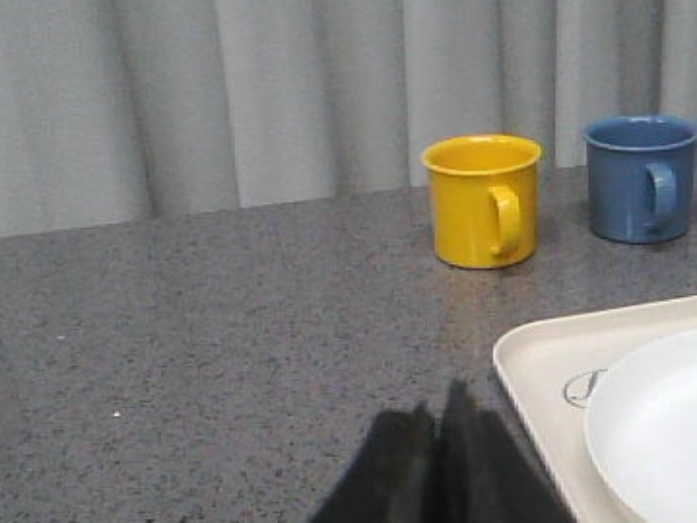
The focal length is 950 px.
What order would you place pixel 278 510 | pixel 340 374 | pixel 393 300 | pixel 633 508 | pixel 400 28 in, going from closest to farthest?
pixel 633 508
pixel 278 510
pixel 340 374
pixel 393 300
pixel 400 28

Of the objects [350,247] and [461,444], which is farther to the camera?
[350,247]

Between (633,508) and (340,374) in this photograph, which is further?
(340,374)

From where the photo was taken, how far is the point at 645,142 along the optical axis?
2.133ft

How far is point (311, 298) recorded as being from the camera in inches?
23.89

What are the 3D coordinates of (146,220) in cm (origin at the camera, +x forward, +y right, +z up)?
(77.6, -15.9, 3.2)

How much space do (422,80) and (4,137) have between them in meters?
0.317

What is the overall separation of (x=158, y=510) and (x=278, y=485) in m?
0.051

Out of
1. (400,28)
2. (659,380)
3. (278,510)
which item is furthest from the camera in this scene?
(400,28)

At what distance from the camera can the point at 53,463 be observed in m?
0.467

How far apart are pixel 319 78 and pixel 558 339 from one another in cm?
33.3

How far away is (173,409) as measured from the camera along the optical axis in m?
0.499

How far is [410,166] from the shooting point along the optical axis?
79.4cm

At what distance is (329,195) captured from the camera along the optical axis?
78.7cm

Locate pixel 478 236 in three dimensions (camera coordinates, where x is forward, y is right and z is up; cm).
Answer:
(60.7, 8.4, 1.6)

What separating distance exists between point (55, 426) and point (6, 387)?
2.41 inches

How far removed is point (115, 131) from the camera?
2.448 ft

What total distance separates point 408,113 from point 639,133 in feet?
0.658

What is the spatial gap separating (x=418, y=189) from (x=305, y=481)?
1.298ft

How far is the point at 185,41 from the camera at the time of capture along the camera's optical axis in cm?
74.3

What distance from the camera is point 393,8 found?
0.749 meters

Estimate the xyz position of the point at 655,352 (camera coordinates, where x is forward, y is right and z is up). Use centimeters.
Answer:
(45.6, 15.0, -4.5)
